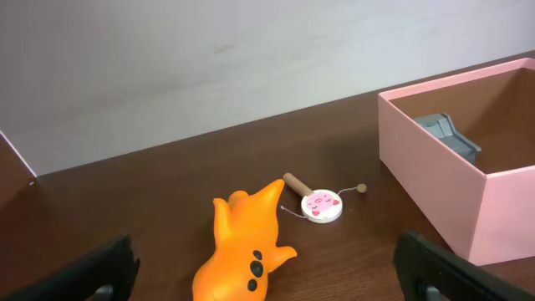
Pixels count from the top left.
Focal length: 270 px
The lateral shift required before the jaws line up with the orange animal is 1.1 inches left.
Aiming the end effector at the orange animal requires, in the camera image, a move down.
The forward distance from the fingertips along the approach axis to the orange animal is 3.0 inches.
